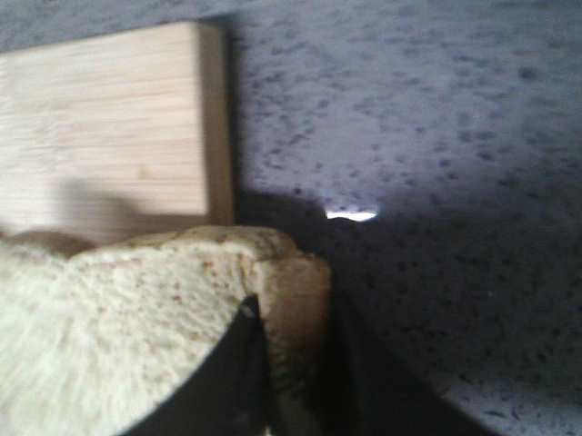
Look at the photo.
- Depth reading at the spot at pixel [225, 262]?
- about 4.4 in
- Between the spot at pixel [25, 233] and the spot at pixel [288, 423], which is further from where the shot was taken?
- the spot at pixel [25, 233]
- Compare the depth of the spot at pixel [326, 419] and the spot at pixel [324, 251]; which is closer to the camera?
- the spot at pixel [326, 419]
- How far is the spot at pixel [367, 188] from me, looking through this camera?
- about 5.1 in
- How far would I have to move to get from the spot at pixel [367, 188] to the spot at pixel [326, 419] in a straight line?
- about 2.4 in
